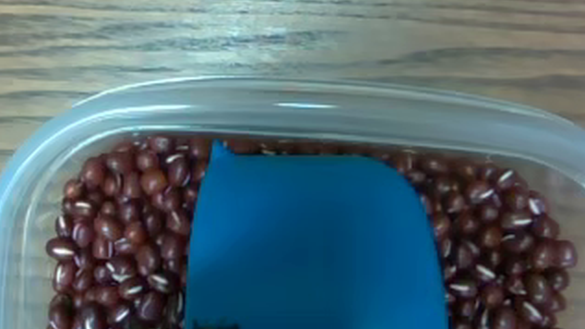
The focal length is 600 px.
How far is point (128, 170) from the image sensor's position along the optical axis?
0.150m

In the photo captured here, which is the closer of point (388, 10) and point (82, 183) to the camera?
point (82, 183)

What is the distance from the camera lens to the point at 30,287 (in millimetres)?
143

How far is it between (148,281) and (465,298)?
8.3 centimetres

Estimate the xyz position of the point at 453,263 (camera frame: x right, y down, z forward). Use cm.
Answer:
(4.1, 2.6, 16.7)

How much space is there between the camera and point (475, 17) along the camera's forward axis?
8.13 inches

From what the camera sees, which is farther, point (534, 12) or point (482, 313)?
point (534, 12)

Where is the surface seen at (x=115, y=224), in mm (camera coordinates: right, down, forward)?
(-45, 15, 148)

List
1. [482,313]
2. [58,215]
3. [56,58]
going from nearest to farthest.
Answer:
[58,215], [482,313], [56,58]

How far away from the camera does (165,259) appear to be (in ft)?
0.487

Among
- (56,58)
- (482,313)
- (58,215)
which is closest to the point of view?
(58,215)

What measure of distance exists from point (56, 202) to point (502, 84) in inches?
5.77

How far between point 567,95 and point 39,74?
6.92 inches

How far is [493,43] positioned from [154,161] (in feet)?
0.400

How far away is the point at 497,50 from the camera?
20.8 cm

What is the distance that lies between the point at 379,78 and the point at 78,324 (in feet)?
0.401

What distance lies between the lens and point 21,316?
0.141 m

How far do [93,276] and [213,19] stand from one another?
0.096m

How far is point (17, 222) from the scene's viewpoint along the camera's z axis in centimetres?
13.3

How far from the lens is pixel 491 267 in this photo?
0.169 meters

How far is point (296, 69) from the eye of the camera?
203 mm

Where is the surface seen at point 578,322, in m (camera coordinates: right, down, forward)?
(0.091, 0.051, 0.214)

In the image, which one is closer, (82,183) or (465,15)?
(82,183)
